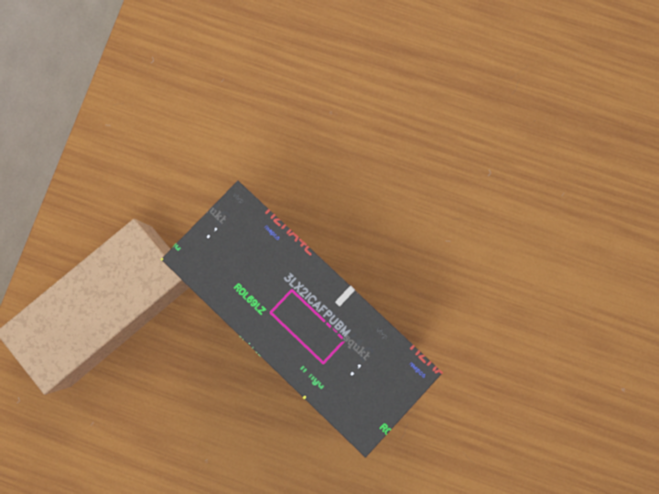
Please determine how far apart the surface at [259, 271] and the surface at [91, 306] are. approximately 160 mm
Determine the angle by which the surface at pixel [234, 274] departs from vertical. approximately 90°
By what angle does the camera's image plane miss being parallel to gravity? approximately 84°
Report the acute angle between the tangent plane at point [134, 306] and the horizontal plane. approximately 0°
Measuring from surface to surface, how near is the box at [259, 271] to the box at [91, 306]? approximately 10 mm
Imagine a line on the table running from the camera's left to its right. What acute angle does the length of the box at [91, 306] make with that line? approximately 40°
